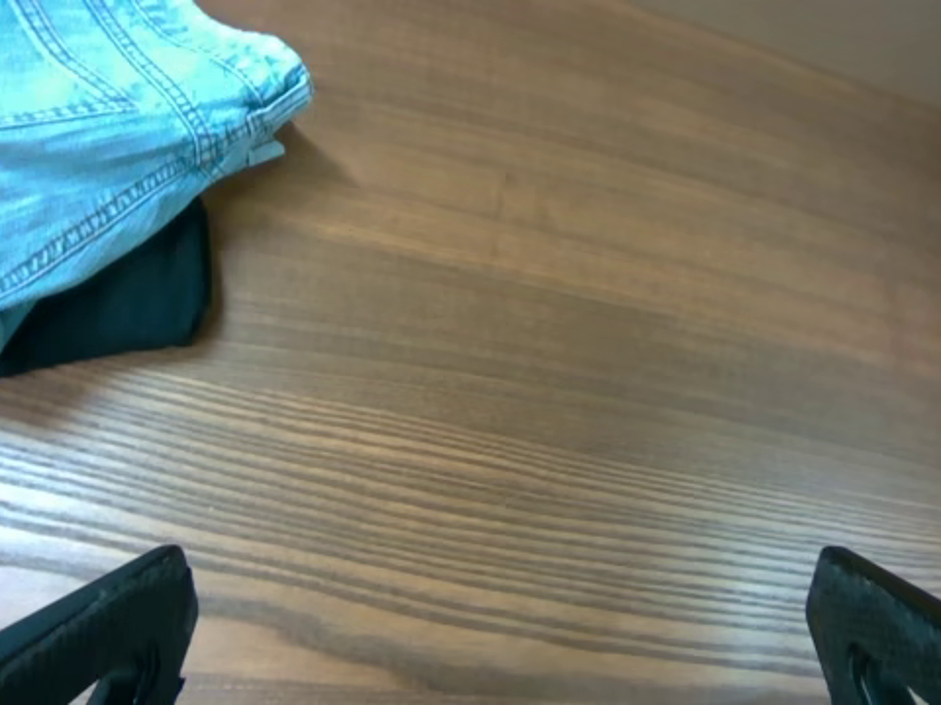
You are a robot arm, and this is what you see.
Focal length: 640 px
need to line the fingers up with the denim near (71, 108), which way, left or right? left
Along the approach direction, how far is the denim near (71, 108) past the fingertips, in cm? 27.3
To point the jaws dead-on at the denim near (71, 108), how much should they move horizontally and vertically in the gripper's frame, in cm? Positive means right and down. (-22.3, -4.3)
